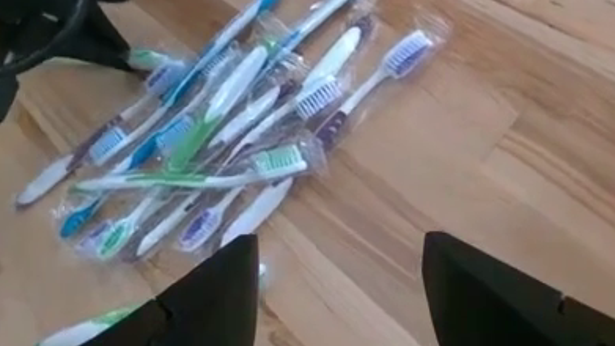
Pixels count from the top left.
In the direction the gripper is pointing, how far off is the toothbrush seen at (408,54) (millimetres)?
206 millimetres.
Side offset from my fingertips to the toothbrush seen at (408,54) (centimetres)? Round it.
5 centimetres right.
